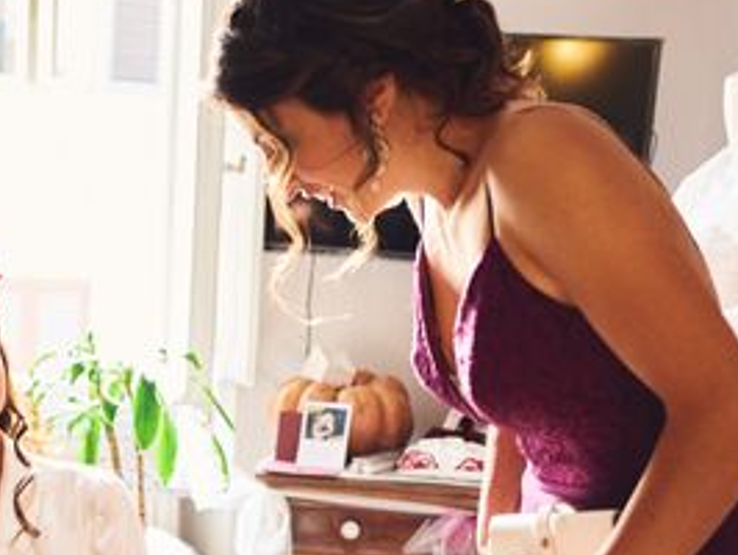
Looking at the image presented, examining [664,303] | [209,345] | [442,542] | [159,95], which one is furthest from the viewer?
[159,95]

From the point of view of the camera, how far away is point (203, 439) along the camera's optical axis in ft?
10.2

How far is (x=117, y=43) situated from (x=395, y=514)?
6.36ft

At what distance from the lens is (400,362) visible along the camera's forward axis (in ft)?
10.9

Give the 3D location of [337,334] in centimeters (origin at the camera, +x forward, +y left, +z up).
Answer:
(329, 9, -15)

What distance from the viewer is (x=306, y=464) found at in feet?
9.18

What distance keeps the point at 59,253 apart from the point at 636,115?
212 centimetres

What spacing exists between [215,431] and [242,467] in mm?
157

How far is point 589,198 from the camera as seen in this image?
1.01 meters

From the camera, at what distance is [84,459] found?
105 inches

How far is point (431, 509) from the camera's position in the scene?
270cm

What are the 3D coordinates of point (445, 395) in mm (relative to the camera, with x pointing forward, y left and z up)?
(1282, -78, -123)

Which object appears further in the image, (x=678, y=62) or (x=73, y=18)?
(x=73, y=18)

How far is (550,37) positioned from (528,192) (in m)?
2.28

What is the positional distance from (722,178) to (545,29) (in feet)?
3.70

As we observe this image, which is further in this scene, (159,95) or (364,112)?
(159,95)

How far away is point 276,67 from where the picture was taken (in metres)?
1.09

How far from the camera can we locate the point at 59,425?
2.73 m

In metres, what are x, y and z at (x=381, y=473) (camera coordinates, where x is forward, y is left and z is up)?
(2.78, -0.03, -0.44)

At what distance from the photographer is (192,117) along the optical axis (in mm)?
3220

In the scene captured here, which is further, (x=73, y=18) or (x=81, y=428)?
(x=73, y=18)

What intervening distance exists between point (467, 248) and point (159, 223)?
2.69 m

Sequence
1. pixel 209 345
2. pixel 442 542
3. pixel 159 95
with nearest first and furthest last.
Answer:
pixel 442 542 → pixel 209 345 → pixel 159 95
